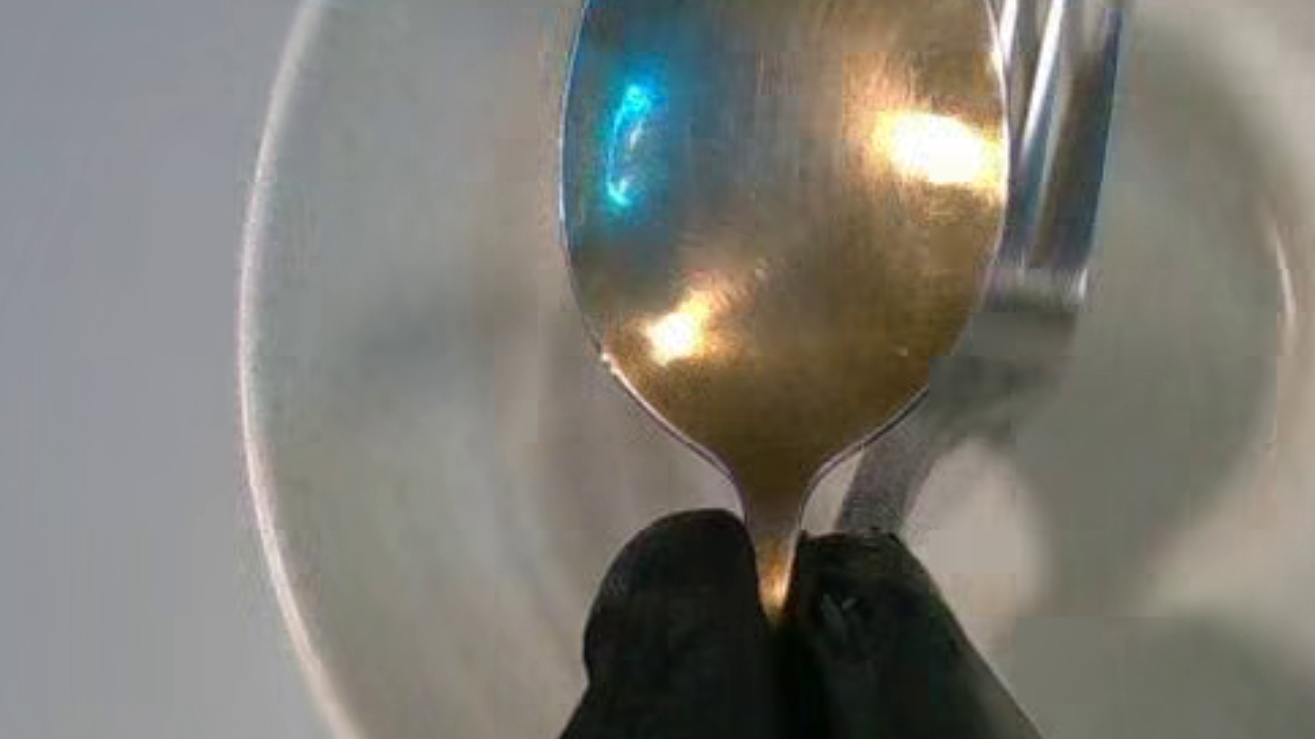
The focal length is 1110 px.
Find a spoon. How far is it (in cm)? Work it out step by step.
Pixel: (786, 139)
Edges: (566, 225), (1001, 225)
Span in pixels = 1001 − 566 = 435 px
Real span ≈ 4.1 cm
Depth = focal length × real span ÷ span in pixels = 1110 × 4.1 ÷ 435 = 10.5 cm
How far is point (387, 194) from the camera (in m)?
0.140
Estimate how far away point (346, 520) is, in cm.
13.5
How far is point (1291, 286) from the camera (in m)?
0.131
